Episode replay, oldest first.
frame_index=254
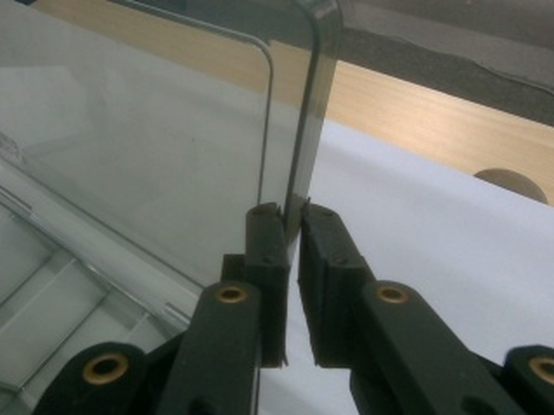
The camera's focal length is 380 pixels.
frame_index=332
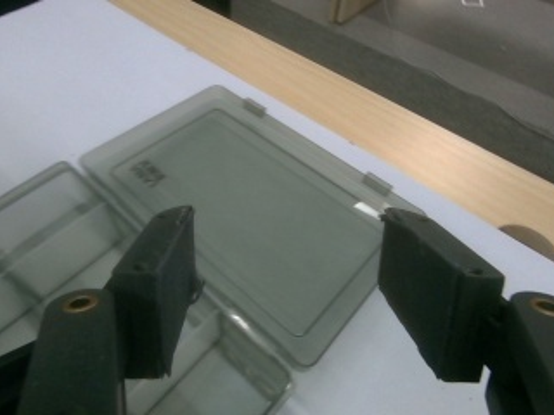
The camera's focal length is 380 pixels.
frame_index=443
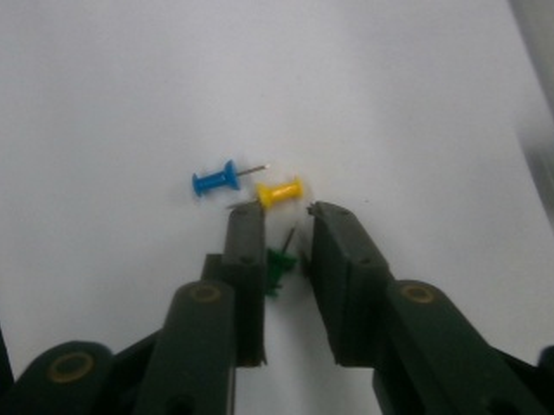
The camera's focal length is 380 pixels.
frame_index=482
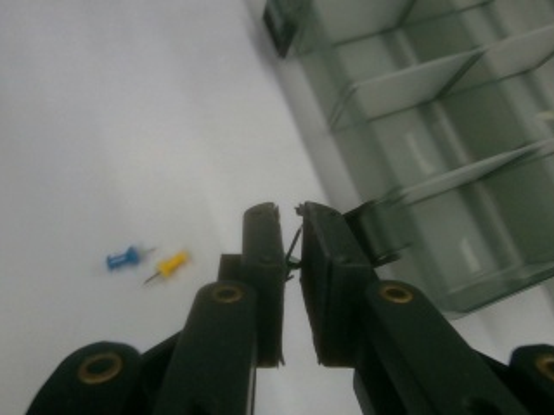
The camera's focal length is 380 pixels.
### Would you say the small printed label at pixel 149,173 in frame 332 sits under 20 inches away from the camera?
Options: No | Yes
Yes

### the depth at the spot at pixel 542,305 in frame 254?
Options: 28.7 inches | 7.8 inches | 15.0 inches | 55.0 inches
7.8 inches

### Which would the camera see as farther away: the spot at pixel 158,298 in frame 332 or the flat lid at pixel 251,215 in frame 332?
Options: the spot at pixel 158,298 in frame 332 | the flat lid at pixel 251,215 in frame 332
the flat lid at pixel 251,215 in frame 332

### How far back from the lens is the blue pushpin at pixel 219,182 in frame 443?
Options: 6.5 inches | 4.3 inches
4.3 inches

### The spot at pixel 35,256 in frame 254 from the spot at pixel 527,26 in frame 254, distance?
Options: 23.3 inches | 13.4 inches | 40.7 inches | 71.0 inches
71.0 inches

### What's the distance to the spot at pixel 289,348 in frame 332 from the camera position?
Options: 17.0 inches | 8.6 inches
8.6 inches

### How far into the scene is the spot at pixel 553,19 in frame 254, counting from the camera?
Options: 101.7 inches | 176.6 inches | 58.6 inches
58.6 inches

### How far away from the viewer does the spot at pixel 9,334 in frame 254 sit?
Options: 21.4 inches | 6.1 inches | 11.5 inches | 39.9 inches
6.1 inches

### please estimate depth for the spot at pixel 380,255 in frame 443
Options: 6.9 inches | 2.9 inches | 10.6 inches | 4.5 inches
2.9 inches

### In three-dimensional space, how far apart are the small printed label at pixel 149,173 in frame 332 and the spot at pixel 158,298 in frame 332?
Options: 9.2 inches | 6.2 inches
9.2 inches

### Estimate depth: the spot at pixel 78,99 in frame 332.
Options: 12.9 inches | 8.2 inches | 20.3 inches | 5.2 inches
12.9 inches

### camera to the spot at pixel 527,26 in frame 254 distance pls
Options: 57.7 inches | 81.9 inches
57.7 inches

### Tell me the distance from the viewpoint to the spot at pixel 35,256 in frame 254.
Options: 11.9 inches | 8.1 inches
8.1 inches

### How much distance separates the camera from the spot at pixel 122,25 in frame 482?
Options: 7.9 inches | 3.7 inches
7.9 inches

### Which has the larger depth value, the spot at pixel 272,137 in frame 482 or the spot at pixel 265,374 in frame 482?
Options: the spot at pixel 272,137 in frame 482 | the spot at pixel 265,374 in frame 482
the spot at pixel 272,137 in frame 482

